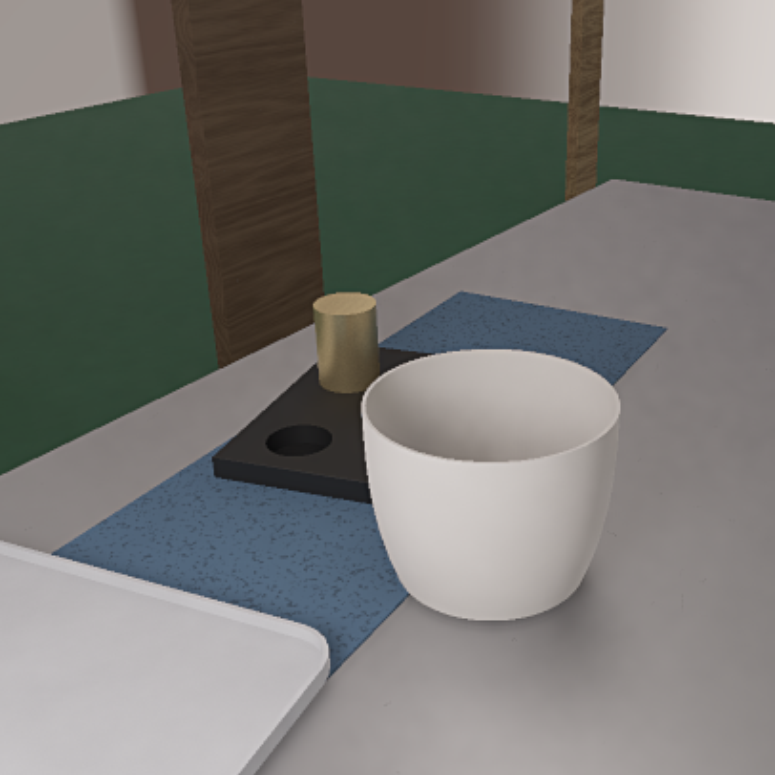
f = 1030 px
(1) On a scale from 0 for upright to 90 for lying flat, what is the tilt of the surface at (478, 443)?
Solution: Approximately 9°
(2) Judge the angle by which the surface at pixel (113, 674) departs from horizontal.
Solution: Approximately 0°
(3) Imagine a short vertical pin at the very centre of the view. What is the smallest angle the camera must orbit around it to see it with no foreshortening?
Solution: Approximately 25°
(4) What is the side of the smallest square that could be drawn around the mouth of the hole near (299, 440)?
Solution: Approximately 4.7 centimetres
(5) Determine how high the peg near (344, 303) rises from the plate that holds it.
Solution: Approximately 6.4 centimetres
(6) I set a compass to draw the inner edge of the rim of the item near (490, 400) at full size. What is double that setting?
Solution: Approximately 13.8 centimetres
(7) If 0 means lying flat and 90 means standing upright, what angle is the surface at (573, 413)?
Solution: Approximately 87°
